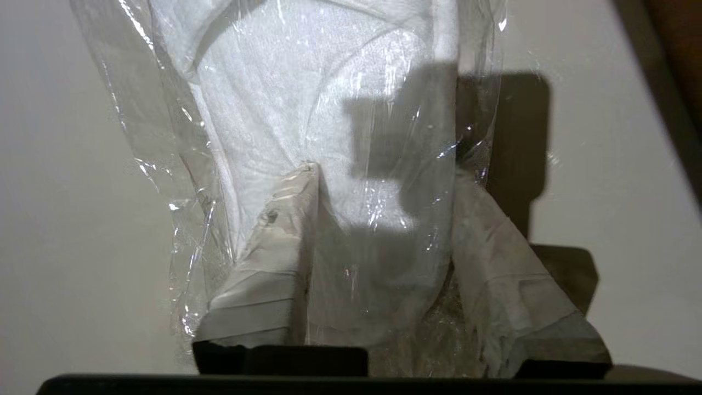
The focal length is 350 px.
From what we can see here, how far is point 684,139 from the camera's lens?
0.832ft
